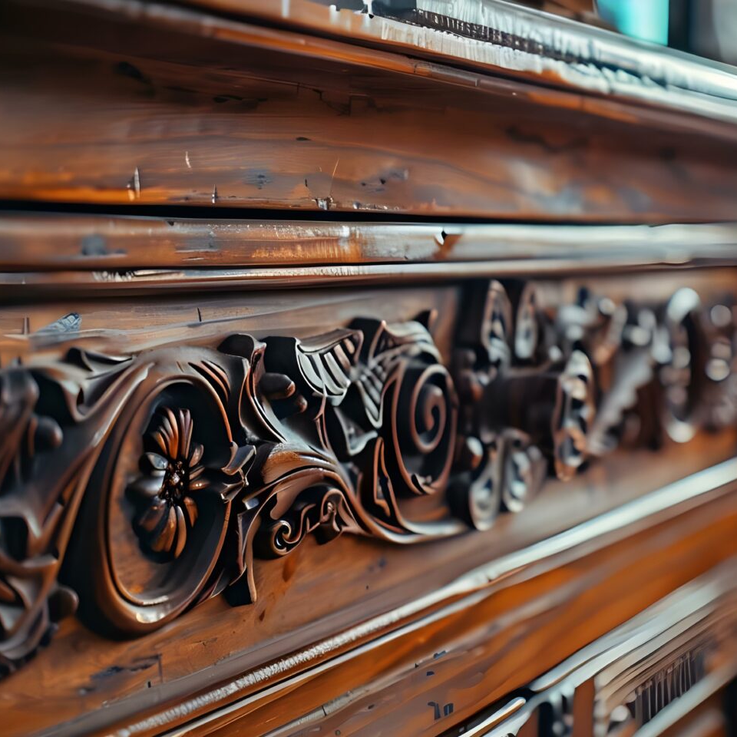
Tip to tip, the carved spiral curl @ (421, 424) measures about 7.0 cm.
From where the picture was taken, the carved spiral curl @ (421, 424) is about 75.2 cm away.
